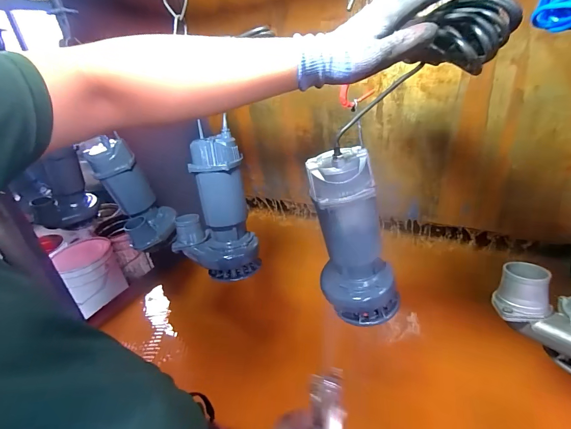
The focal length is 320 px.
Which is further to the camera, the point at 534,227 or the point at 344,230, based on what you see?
the point at 534,227

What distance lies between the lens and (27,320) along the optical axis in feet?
0.815

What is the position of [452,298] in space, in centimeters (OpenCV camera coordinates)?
(71.3, 35.7, 134.6)

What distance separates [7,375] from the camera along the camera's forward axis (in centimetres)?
21.9

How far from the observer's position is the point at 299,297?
1.389m

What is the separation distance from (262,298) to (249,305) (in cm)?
7.7

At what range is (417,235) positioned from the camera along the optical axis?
1.713 meters

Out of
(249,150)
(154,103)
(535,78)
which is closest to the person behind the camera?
(154,103)

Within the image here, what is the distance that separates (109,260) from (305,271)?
3.346 feet

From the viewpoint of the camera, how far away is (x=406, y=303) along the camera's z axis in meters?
1.373

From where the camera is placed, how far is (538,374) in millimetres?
992

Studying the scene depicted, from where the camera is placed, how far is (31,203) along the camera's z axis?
1126 mm

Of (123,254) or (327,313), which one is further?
(123,254)

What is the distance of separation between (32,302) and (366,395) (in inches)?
44.28

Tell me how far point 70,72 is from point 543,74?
127.2cm

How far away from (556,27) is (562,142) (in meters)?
0.740

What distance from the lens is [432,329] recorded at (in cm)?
124.3

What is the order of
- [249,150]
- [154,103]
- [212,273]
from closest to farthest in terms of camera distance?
1. [154,103]
2. [212,273]
3. [249,150]

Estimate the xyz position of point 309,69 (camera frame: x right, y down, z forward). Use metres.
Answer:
(0.028, -0.173, 0.376)

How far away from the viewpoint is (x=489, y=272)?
1392 mm

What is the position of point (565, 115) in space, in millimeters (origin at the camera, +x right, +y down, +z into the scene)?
(910, -321, 1028)

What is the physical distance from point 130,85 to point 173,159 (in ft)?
3.632

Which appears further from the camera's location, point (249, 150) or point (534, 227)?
point (249, 150)
